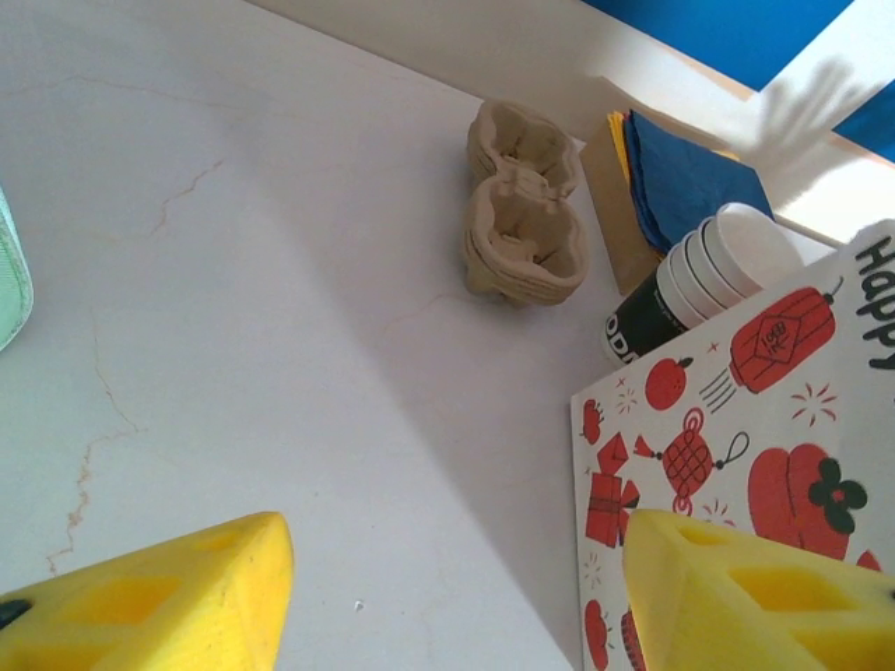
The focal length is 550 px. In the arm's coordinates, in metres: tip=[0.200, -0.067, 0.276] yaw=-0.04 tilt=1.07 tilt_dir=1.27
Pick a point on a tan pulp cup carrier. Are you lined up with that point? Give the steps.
Tan pulp cup carrier: pixel (523, 234)
Going straight down, the gripper lands at: (255, 635)
Offset right in the picture ≈ 0.173 m
Offset up in the picture ≈ 0.319 m
Picture right, in the arm's axes = (cos(yaw), sin(yaw)) = (cos(-0.04), sin(-0.04)) = (0.999, -0.040)
Picture up, in the arm's axes = (-sin(yaw), cos(yaw)) = (0.040, 0.999)
Move = offset right × picture right + offset up × picture up = 0.173 × (0.999, -0.040) + 0.319 × (0.040, 0.999) = (0.186, 0.312) m
New position = tip + move = (0.200, -0.067) + (0.186, 0.312) = (0.386, 0.245) m
Length of the move = √(0.186² + 0.312²) = 0.363 m
Lined up (within 0.02 m)? 0.363 ≥ 0.02, so no
